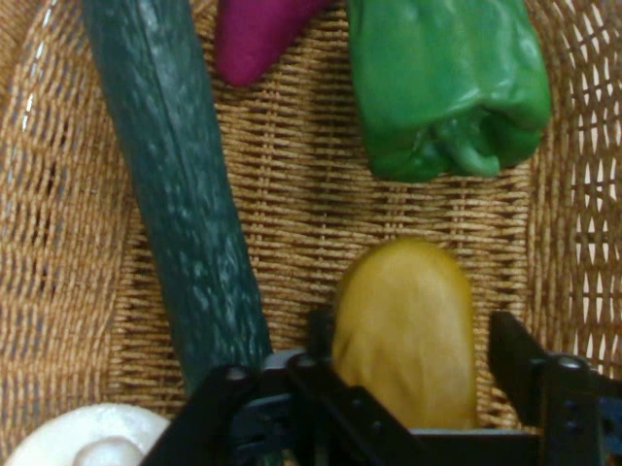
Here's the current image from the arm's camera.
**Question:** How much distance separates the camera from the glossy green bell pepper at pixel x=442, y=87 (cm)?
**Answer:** Roughly 18.6 cm.

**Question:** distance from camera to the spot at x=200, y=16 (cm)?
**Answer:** Depth: 27.4 cm.

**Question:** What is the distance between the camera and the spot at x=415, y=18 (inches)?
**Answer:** It's 7.5 in away.

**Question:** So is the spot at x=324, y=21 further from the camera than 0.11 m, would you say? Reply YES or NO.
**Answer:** YES

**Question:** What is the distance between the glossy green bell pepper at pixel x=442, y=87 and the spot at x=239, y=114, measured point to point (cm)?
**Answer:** I get 11.4 cm.

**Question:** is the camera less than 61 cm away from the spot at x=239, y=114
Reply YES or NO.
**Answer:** YES

